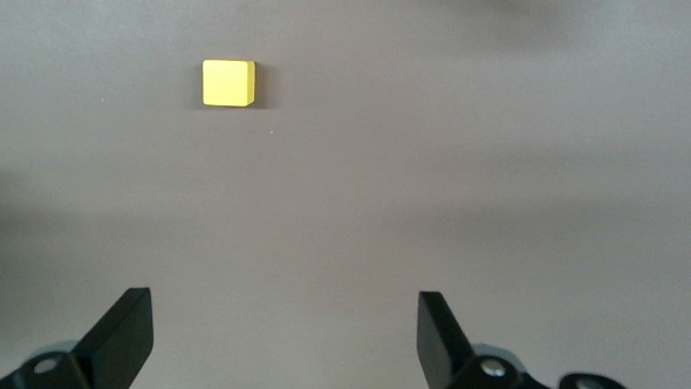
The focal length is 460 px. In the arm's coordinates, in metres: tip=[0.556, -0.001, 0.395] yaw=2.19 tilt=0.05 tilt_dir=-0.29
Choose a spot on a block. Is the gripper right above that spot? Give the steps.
Block: pixel (228, 83)
Going straight down, the gripper lands at: (320, 138)
Error right in the image ≈ -0.098 m
Error up in the image ≈ 0.069 m
Image right, in the arm's axes = (cos(yaw), sin(yaw)) = (cos(2.19), sin(2.19)) = (-0.580, 0.814)
Image up, in the arm's axes = (-sin(yaw), cos(yaw)) = (-0.814, -0.580)
Move = error right × image right + error up × image up = -0.098 × (-0.580, 0.814) + 0.069 × (-0.814, -0.580) = (0.001, -0.120) m
Goal = tip + move = (0.556, -0.001) + (0.001, -0.120) = (0.557, -0.121) m
Distance to move = √(0.001² + (-0.120)²) = 0.120 m
Lined up (within 0.02 m)? 0.120 ≥ 0.02, so no
